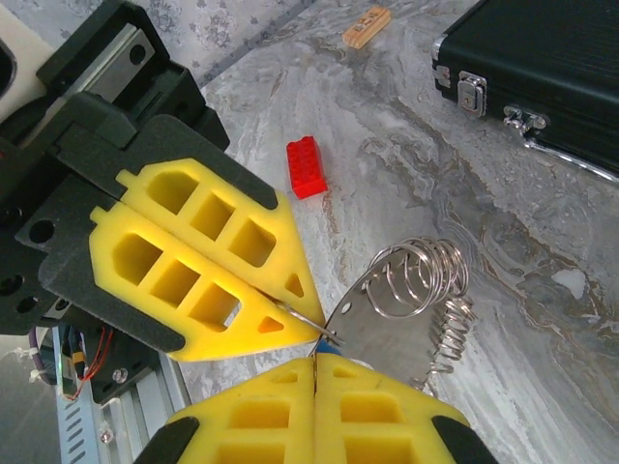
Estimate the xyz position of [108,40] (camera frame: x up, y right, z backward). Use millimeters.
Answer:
(56, -58, -108)

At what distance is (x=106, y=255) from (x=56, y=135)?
33mm

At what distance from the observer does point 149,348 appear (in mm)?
354

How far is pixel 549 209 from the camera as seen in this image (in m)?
0.289

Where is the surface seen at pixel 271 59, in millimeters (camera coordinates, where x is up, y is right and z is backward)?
(250, -57, -543)

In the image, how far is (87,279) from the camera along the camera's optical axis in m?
0.088

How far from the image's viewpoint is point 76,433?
349 mm

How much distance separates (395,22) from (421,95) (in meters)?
0.145

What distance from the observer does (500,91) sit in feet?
0.995

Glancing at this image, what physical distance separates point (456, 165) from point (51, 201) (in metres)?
0.319

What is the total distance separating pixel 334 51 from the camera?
19.52 inches

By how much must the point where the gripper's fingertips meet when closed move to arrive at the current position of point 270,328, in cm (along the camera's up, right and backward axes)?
(1.0, -1.2, -0.6)

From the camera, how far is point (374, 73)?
443 millimetres

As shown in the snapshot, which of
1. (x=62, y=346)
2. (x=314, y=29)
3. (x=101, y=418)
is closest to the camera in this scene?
(x=101, y=418)

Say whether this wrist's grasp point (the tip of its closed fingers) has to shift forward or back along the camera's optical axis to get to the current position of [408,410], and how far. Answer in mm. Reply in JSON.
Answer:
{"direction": "back", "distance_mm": 28}

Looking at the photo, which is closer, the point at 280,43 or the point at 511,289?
the point at 511,289

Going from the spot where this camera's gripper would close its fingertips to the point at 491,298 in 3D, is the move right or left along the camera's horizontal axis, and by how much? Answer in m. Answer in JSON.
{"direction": "right", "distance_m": 0.130}

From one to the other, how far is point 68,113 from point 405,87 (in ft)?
1.249

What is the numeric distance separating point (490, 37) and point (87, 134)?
1.076 feet

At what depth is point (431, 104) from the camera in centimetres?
38.6

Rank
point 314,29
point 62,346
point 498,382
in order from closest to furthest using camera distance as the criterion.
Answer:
point 498,382, point 62,346, point 314,29

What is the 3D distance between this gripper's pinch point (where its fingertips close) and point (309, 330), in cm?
1.2

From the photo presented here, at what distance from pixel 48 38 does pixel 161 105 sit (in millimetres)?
504

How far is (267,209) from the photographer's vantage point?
0.331 feet

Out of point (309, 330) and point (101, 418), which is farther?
point (101, 418)

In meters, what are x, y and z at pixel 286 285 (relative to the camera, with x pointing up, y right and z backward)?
(-0.014, -0.006, -0.101)

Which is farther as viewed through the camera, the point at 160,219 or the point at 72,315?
the point at 72,315
